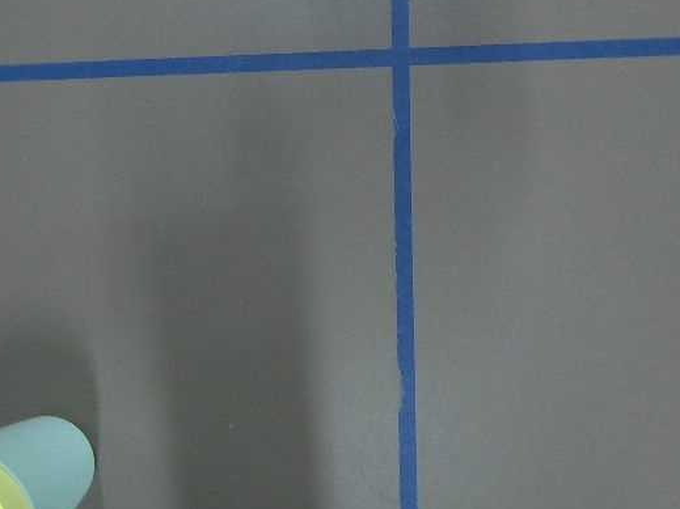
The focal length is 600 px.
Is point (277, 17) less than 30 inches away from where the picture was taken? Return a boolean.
True

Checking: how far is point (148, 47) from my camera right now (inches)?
14.0 inches

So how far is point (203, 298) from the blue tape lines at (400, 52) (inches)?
7.3 inches

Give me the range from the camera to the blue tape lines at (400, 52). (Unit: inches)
13.7 inches

